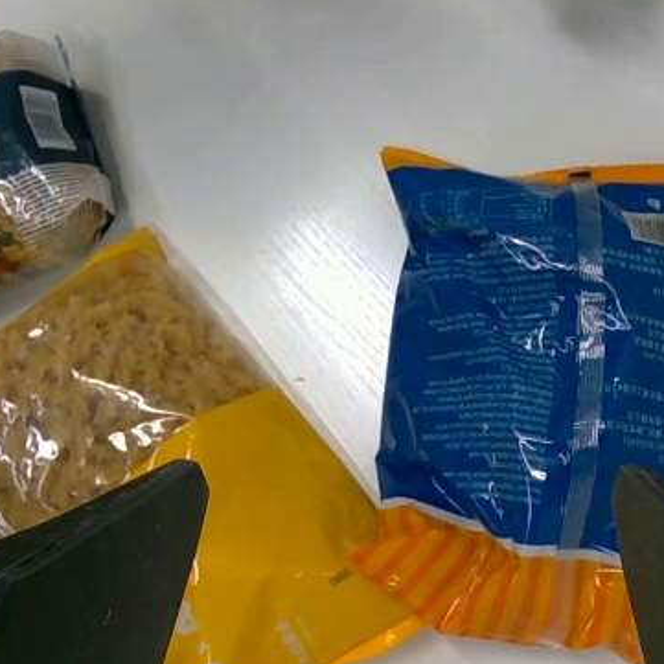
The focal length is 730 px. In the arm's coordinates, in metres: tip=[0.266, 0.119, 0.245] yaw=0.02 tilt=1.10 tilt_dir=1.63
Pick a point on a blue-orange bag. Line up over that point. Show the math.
Blue-orange bag: at (556, 374)
Going straight down, the gripper lands at: (461, 521)
Gap right in the image ≈ 0.044 m
Gap up in the image ≈ 0.064 m
Image right, in the arm's axes = (cos(yaw), sin(yaw)) = (cos(0.02), sin(0.02)) = (1.000, 0.020)
Image up, in the arm's axes = (-sin(yaw), cos(yaw)) = (-0.020, 1.000)
Move = gap right * image right + gap up * image up = 0.044 * (1.000, 0.020) + 0.064 * (-0.020, 1.000) = (0.043, 0.065) m
Target = tip + move = (0.266, 0.119) + (0.043, 0.065) = (0.309, 0.184) m
Distance to move = sqrt(0.043^2 + 0.065^2) = 0.078 m
Lined up to begin with (within 0.02 m)? 0.078 >= 0.02, so no
